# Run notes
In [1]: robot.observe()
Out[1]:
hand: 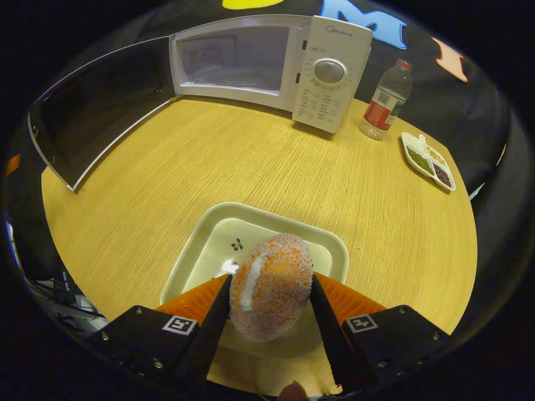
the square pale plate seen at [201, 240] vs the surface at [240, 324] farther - The square pale plate seen at [201, 240].
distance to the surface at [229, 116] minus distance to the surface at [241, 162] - 6.8 cm.
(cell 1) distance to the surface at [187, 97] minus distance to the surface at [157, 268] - 20.8 cm.
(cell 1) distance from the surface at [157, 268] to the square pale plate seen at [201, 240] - 6.3 cm.
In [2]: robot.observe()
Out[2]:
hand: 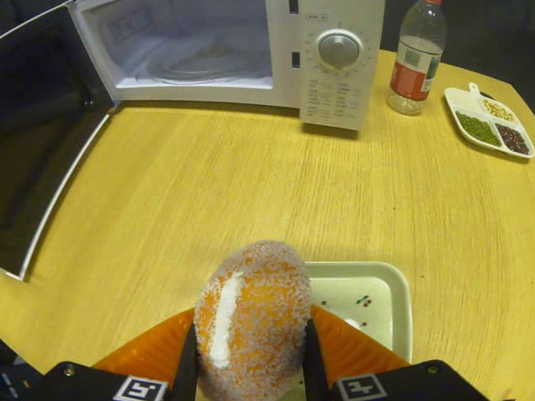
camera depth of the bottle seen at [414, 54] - 28.5 cm.
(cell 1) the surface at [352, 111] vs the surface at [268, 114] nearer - The surface at [268, 114].
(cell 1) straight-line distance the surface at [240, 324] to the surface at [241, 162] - 20.9 cm.
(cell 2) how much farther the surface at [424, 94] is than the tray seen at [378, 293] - 11.0 cm.
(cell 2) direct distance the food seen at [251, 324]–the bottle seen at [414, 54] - 38.7 cm.
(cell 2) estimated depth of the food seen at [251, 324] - 10.5 cm.
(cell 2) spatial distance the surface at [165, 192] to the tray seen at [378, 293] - 25.2 cm.
